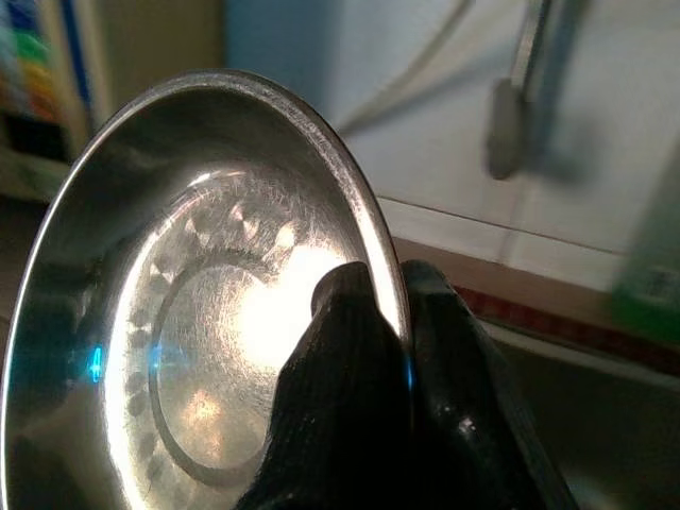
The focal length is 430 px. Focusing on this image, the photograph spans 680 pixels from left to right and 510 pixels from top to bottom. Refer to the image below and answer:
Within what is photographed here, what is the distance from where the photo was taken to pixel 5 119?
0.322 m

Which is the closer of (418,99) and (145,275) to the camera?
(145,275)

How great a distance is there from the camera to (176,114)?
0.132 m

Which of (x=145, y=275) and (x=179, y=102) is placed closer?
(x=179, y=102)

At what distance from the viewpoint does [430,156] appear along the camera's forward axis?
14.89 inches

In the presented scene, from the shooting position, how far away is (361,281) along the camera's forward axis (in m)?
0.080

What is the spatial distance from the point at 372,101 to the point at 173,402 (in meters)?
0.302

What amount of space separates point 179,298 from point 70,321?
4.9 cm

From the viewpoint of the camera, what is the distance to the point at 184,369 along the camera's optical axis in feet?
0.520

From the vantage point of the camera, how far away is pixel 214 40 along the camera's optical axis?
1.295ft

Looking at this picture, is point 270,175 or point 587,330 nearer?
point 270,175

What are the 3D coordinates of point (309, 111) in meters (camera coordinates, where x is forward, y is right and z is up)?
(0.098, -0.007, 0.032)

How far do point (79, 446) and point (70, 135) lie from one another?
0.233m

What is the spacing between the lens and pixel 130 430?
0.546 ft

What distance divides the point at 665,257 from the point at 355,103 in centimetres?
26.7

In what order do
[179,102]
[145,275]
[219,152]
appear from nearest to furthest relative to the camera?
[179,102] → [219,152] → [145,275]

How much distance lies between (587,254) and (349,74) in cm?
25.7

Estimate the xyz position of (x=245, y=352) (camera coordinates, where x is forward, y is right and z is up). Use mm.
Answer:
(142, -31, -34)

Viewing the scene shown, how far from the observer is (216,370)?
14.8 cm

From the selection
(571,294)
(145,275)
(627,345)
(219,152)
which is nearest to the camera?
(219,152)

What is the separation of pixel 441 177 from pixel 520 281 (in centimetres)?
11.3

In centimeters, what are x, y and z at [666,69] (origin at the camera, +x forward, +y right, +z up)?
(29.9, 23.0, 12.6)

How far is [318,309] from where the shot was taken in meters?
0.078
